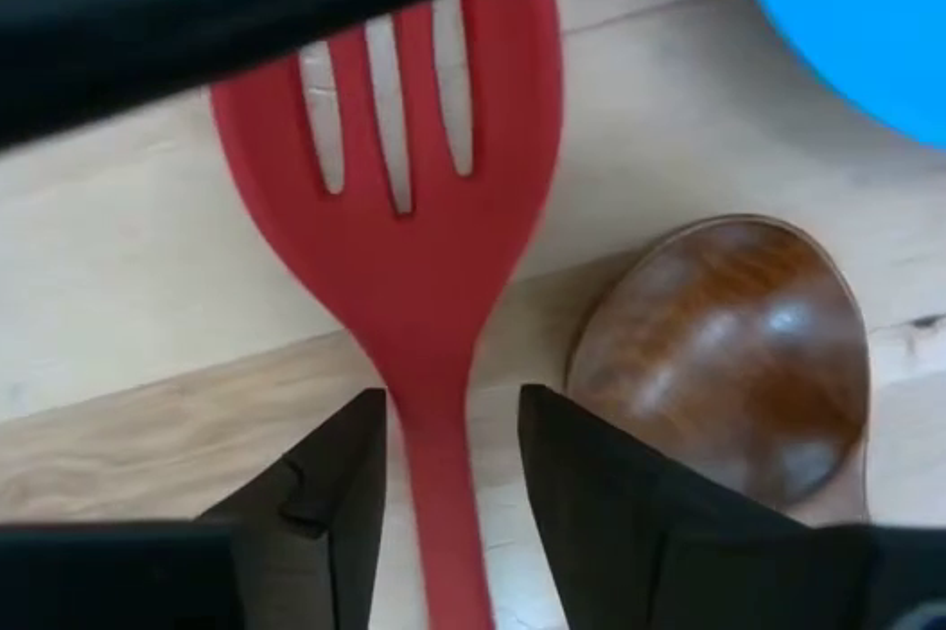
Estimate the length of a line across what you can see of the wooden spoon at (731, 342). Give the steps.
Physical span ≈ 5.7 cm
Endpoints: (614, 284), (869, 411)
Span in pixels = sqrt((869 - 614)^2 + (411 - 284)^2) = 285 px
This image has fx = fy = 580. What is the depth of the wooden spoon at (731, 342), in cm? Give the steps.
Distance = focal length * physical span / span in pixels = 580 * 5.7 / 285 = 11.6 cm
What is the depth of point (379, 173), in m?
0.10
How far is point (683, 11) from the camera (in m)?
0.10
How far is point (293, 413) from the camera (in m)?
0.13
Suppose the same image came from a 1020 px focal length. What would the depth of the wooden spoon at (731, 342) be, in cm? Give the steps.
Distance = focal length * physical span / span in pixels = 1020 * 5.7 / 285 = 20.4 cm
